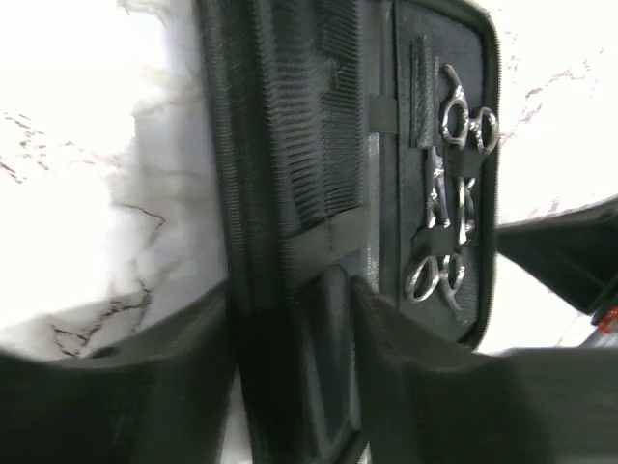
[request] Need depth of the spot at pixel (278, 397) from the camera. Report lengths in inches.
[reply] approximately 5 inches
[request] What's the camera's distance to the spot at pixel (265, 43), in inches?
[reply] approximately 5 inches
[request] How far away from the viewer does the spot at pixel (35, 195) sit, in inches?
[reply] approximately 4 inches
[request] Kindly provide the distance between the spot at pixel (265, 43) and the spot at pixel (163, 297). Report lengths in inches.
[reply] approximately 4 inches
[request] Work out how far the spot at pixel (163, 297) is from the camera's viewpoint. Report lengths in inches.
[reply] approximately 5 inches
